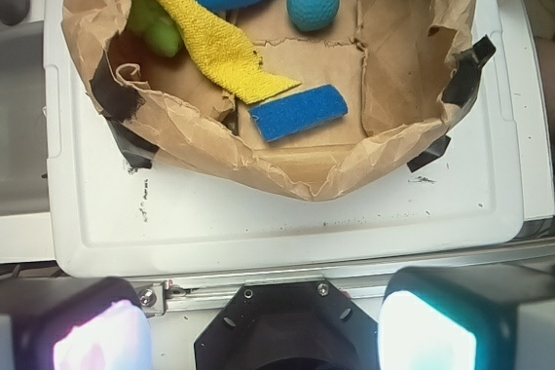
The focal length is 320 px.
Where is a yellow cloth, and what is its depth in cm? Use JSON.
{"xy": [220, 48], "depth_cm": 24.2}
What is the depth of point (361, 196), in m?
0.269
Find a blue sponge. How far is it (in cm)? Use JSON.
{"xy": [287, 116], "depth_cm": 24.5}
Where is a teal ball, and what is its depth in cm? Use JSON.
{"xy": [313, 3], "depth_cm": 23.4}
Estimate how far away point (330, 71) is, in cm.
26.6
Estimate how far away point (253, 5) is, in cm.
27.1
